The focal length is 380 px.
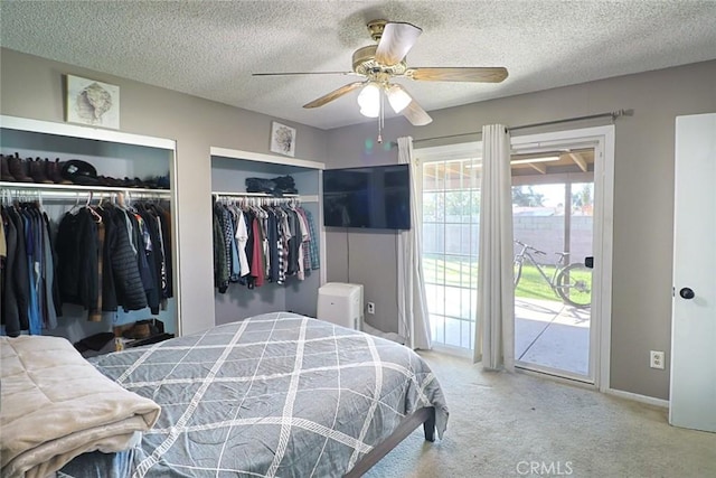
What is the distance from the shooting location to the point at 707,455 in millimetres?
2121

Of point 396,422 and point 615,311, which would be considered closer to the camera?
point 396,422

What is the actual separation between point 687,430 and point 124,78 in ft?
14.3

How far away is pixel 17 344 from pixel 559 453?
274 centimetres

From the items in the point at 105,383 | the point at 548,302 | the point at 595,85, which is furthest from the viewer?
the point at 548,302

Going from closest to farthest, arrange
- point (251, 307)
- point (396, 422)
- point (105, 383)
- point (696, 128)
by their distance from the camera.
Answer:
point (105, 383)
point (396, 422)
point (696, 128)
point (251, 307)

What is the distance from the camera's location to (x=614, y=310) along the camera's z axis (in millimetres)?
2832

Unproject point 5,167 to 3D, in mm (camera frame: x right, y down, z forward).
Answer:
(-2276, -462, 2441)

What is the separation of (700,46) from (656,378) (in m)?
2.18

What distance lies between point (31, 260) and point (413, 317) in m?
3.03

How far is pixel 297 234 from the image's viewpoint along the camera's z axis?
4.10m

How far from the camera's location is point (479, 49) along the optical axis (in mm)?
2270

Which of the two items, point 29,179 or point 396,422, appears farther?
point 29,179

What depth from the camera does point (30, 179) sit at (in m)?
2.54

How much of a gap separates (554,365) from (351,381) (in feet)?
7.49

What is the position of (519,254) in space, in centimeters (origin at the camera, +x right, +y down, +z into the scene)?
(151, 15, 355)

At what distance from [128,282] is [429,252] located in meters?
2.66

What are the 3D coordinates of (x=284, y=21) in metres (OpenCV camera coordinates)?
(-0.37, -1.10, 1.92)

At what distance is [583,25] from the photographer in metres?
1.98

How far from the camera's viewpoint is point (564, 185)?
3.15 meters

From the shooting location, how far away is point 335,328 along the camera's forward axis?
2.57 metres

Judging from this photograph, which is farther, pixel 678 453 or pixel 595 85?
pixel 595 85

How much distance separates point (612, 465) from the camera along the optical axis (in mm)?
2051
